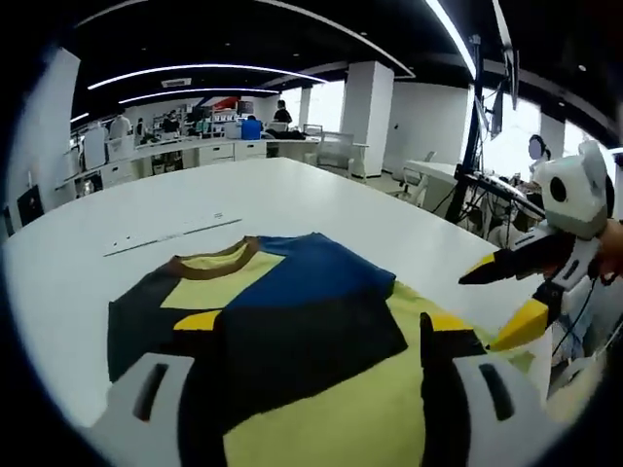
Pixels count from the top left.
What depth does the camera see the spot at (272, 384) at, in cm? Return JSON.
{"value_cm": 12.3}
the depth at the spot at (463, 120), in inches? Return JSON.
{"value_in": 124.1}
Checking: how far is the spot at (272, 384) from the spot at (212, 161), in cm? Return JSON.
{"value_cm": 224.6}
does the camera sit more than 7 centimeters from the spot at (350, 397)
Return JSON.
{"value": true}
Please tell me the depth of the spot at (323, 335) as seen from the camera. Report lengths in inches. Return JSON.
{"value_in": 6.9}
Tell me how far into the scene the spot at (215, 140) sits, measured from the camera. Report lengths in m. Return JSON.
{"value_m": 2.138}
